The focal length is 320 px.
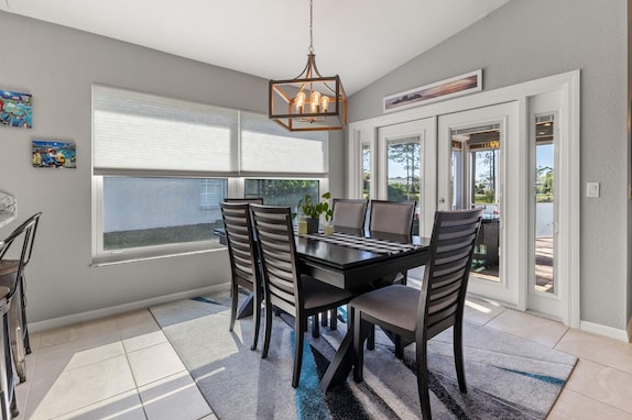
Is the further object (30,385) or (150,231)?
(150,231)

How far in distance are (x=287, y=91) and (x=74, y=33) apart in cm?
220

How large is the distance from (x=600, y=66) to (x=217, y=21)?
316cm

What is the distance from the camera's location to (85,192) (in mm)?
2875

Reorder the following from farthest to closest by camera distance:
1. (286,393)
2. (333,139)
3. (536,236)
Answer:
1. (333,139)
2. (536,236)
3. (286,393)

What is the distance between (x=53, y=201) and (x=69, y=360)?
4.27ft

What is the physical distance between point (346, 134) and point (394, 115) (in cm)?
93

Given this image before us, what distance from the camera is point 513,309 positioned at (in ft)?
9.96

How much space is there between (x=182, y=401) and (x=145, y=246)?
1.89m

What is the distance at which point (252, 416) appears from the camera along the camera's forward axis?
1.69 meters

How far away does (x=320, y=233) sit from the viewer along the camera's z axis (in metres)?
2.74

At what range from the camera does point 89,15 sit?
2588 mm

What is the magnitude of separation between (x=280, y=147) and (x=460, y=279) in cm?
292

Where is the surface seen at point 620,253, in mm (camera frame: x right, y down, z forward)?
(2339, 332, 2397)

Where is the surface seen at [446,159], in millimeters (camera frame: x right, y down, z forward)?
(1473, -567, 3542)

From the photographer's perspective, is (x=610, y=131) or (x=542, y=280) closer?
(x=610, y=131)

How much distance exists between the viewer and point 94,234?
2971mm

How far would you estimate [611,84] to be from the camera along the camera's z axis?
236 cm

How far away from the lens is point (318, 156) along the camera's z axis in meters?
4.50

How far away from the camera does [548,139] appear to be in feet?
9.22

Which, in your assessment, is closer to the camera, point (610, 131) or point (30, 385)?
point (30, 385)

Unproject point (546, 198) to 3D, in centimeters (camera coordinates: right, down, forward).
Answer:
(210, -11, 285)

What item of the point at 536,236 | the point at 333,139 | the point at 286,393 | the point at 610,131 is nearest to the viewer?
the point at 286,393
